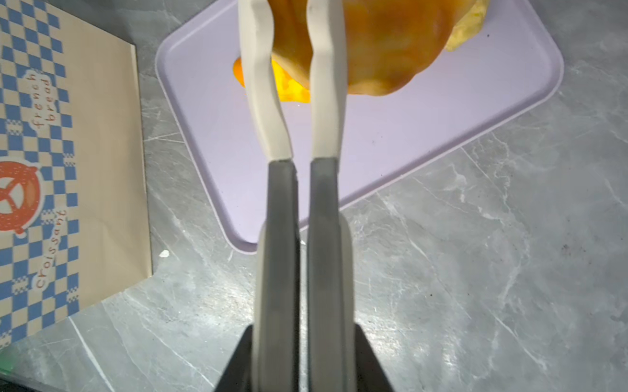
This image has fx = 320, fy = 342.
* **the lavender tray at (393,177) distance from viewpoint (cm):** 34
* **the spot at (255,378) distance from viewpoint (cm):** 7
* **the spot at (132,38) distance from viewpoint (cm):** 39
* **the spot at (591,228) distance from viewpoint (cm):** 32
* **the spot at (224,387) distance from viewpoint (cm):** 7
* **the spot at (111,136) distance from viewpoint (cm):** 34
